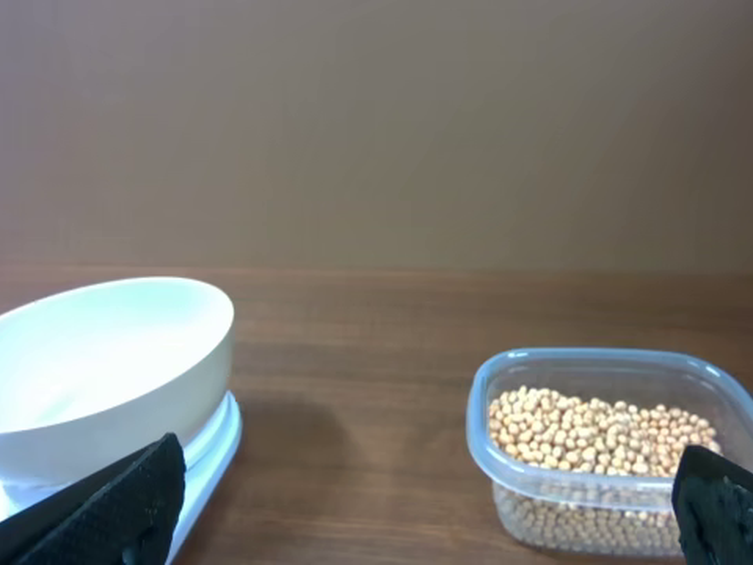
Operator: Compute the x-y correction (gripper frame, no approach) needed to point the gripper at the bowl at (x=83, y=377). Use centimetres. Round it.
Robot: It's 25 centimetres to the left and 14 centimetres down in the gripper's frame.
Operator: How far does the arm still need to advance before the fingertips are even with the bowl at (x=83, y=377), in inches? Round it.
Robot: 9 inches along the approach axis.
